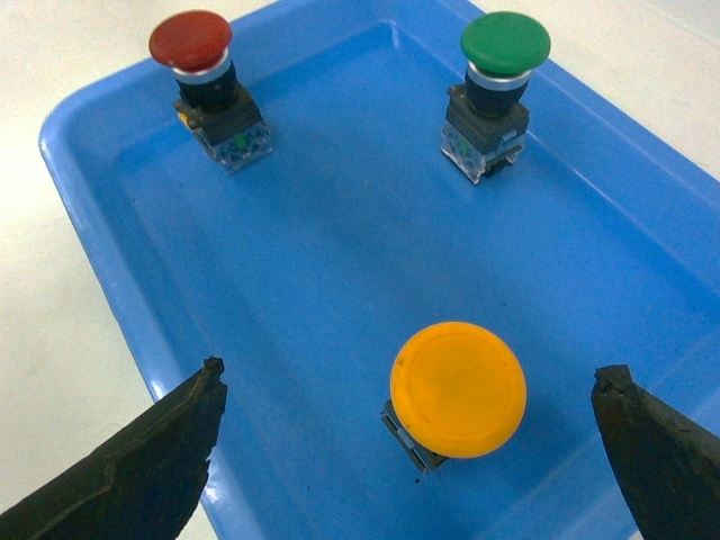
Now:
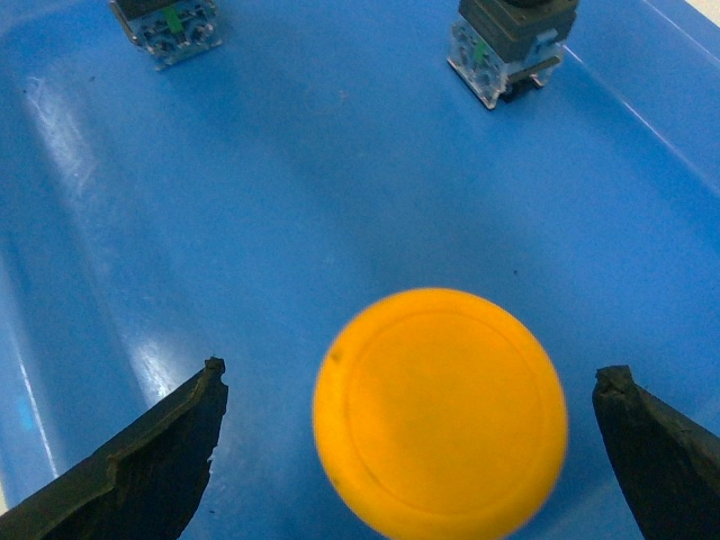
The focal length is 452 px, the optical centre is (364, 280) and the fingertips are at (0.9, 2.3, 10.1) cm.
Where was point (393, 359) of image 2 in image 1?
[431, 361]
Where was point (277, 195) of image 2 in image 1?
[326, 260]
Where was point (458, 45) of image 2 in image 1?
[447, 140]
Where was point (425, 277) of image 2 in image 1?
[440, 313]
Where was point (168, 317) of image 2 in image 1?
[259, 356]
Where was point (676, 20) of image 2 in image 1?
[600, 115]
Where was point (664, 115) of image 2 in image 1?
[602, 177]
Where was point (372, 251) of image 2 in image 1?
[400, 296]
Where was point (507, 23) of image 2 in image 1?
[481, 131]
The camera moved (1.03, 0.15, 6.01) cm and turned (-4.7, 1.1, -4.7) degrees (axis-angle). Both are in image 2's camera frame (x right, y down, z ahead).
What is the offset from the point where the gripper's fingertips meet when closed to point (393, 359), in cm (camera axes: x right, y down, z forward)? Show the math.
In image 1: (431, 361)
Lens distortion: small
Without the rotation = (431, 361) rotated by (4.7, -1.1, 4.7) degrees = (416, 328)
Disparity in y = 328 - 359 = -31 px
Pixels from centre = 328 - 280 = 48 px
Depth = (focal length × move down - pixels from centre × move ahead) / disparity = (452 × 0.15 - 48 × 6.01) / (-31) = (67.8 - 288.48) / (-31) = -220.68 / (-31) = 7.1 cm
Right of the camera = (x - centre x) × depth / focal length = (393 - 364) × 7.1 / 452 = 0.5 cm
Down from the camera = (y - centre y) × depth / focal length = (359 - 280) × 7.1 / 452 = 1.2 cm
From the fingertips = (right, down, depth) - fingertips = (0.5, 1.2, 7.1) - (0.9, 2.3, 10.1) = (-0.4, -1.1, -3.0) cm
Between the fingers? no
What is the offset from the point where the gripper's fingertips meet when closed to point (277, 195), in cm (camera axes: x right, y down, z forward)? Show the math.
In image 1: (326, 260)
Lens distortion: small
Without the rotation = (326, 260) rotated by (4.7, -1.1, 4.7) degrees = (320, 219)
Disparity in x = 320 - 277 = 43 px
Pixels from centre = 320 - 364 = -44 px
Depth = (focal length × move right - pixels from centre × move ahead) / disparity = (452 × 1.03 - (-44) × 6.01) / 43 = (465.56 - (-264.44)) / 43 = 730 / 43 = 17.0 cm
Right of the camera = (x - centre x) × depth / focal length = (277 - 364) × 17.0 / 452 = -3.3 cm
Down from the camera = (y - centre y) × depth / focal length = (195 - 280) × 17.0 / 452 = -3.2 cm
From the fingertips = (right, down, depth) - fingertips = (-3.3, -3.2, 17.0) - (0.9, 2.3, 10.1) = (-4.2, -5.5, 6.9) cm
Between the fingers? no
